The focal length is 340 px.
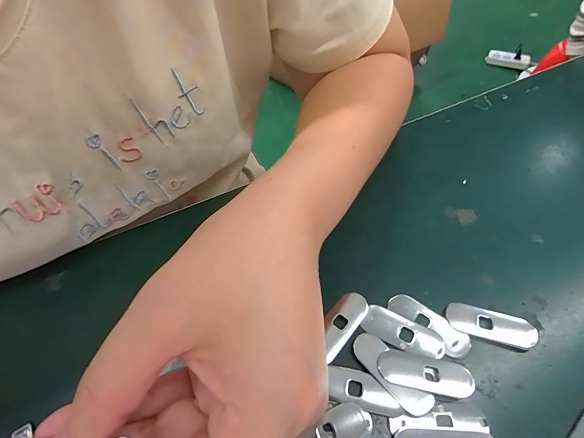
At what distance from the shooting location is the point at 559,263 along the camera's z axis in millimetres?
228

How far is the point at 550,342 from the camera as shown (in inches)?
7.90

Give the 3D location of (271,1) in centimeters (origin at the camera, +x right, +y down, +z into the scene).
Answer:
(-1.2, -12.8, 20.0)

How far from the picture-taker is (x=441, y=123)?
1.033ft

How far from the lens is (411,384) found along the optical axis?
186mm

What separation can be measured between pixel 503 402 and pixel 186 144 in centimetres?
23.9

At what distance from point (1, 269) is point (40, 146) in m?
0.091

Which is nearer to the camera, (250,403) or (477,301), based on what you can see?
(250,403)

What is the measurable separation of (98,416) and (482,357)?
0.195 metres

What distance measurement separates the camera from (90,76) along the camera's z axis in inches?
6.95

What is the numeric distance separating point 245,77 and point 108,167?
0.114 meters

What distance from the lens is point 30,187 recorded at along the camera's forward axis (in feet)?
0.609

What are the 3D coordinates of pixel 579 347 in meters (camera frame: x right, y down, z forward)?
(0.168, 0.075, 0.199)

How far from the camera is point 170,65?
0.189 metres

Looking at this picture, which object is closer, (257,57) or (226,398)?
(226,398)

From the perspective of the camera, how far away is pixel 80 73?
0.573 ft

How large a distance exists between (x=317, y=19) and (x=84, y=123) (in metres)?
0.154

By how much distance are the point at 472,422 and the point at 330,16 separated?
251mm

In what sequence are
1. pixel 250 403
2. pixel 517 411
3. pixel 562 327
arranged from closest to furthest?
pixel 250 403
pixel 517 411
pixel 562 327

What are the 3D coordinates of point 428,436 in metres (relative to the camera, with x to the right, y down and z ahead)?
(0.070, 0.111, 0.173)

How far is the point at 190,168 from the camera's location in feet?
0.784

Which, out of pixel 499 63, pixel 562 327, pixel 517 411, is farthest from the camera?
pixel 499 63

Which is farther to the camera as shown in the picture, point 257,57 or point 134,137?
point 257,57
